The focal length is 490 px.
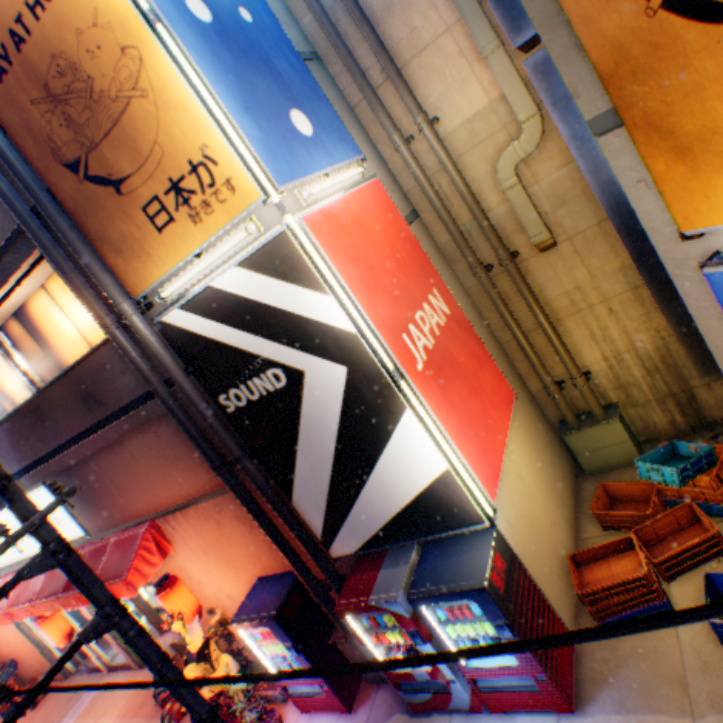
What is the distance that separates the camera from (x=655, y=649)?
20.5 ft

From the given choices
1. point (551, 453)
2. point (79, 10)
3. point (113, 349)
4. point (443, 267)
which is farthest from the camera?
point (551, 453)

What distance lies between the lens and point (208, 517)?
346 inches

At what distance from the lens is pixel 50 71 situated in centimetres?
531

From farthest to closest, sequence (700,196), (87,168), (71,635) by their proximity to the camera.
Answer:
(71,635) > (87,168) > (700,196)

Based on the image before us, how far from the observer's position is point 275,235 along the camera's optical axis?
5.30 meters

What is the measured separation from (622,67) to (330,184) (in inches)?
146

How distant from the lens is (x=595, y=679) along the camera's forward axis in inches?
253

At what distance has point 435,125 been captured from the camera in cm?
756

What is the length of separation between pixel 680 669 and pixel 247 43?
9.07 metres

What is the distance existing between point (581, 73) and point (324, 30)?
5.06 m

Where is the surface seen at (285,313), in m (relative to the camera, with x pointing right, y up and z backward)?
(-0.88, 0.59, -5.78)

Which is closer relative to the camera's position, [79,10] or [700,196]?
[700,196]

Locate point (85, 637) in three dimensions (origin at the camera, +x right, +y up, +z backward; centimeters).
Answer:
(-290, -287, -562)

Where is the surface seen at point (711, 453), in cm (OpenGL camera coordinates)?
(494, -127, -702)

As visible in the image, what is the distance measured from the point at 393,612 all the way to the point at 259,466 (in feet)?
8.90

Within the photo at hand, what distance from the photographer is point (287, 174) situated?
554cm

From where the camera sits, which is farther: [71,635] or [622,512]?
[71,635]

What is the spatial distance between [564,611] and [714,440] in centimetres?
386

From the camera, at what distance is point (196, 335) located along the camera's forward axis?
6.50m

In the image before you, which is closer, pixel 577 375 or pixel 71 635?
pixel 577 375

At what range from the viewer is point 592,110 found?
3.74 meters

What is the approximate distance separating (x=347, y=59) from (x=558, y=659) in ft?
28.7
